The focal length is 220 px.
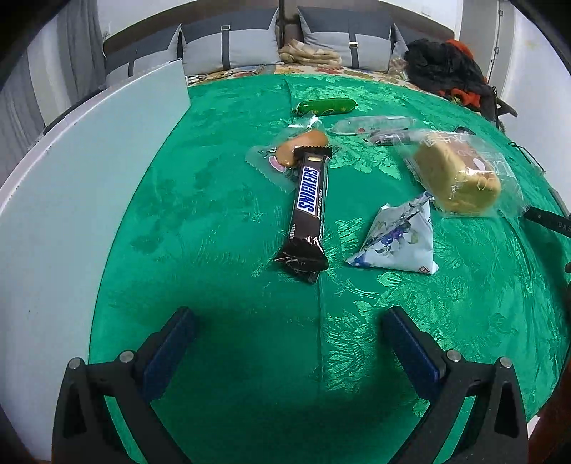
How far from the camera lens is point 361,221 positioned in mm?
150

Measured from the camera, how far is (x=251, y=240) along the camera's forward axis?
0.14 metres

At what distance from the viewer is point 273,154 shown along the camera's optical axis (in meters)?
0.19

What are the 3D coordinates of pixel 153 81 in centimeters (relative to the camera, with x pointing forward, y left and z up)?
(17.5, 16.6, 20.2)

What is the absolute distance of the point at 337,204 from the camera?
15.9 centimetres

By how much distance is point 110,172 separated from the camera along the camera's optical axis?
13.6cm

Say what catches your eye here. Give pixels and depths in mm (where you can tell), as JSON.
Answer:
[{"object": "clear wrapped snack", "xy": [375, 125]}, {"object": "green packet", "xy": [326, 106], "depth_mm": 250}, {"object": "pale triangular packet", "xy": [398, 237], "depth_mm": 113}, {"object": "large wrapped bread", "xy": [455, 177], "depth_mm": 125}, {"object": "white board", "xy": [81, 171]}, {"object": "small wrapped bun", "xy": [286, 151], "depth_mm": 176}]

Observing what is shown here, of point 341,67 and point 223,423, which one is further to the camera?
point 341,67

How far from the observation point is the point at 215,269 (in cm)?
12.9

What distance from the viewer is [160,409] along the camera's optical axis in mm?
79

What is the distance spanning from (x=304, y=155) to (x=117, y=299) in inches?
6.94

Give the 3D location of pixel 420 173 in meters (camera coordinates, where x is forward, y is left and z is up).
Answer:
(0.168, -0.121, 0.066)

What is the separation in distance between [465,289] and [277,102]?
343mm

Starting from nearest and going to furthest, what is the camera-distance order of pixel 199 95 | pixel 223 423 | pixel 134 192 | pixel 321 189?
pixel 223 423
pixel 321 189
pixel 134 192
pixel 199 95

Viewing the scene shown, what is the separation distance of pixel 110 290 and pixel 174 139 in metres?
0.21

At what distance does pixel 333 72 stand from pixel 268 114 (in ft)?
2.78

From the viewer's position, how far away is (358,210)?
0.511 ft

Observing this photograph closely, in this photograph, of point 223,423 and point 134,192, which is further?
point 134,192
